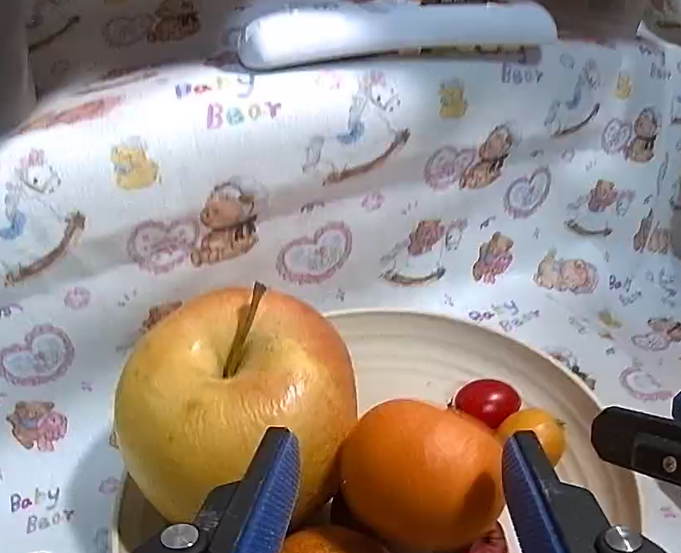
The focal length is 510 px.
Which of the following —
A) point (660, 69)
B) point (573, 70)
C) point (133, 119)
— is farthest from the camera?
point (660, 69)

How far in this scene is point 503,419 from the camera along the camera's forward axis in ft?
0.63

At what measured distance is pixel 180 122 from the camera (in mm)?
167

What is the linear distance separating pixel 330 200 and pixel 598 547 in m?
0.17

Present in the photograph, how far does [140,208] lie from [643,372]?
245mm

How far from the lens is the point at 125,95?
0.17 m

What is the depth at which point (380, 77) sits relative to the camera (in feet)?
0.62

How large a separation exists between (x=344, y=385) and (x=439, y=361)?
0.294 feet

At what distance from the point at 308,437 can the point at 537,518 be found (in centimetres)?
7.6

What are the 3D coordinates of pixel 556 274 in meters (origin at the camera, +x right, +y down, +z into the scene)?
(0.140, -0.003, 0.309)

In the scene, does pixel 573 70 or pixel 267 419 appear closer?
pixel 267 419

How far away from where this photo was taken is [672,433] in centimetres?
11.8

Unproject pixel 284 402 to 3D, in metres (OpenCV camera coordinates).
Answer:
(-0.016, 0.036, 0.142)

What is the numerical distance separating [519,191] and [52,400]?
10.42 inches

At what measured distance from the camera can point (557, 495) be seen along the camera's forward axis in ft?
0.27

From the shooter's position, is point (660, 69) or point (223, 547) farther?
point (660, 69)

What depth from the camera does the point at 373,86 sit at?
19.0 cm

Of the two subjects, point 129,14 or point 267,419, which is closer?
point 267,419

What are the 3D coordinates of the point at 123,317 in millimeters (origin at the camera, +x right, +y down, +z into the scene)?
(-89, 16, 194)

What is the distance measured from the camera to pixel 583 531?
0.07m

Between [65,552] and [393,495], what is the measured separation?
0.501ft

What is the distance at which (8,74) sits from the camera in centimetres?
16.4

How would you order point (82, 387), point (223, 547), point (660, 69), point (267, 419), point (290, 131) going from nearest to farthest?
1. point (223, 547)
2. point (267, 419)
3. point (290, 131)
4. point (82, 387)
5. point (660, 69)
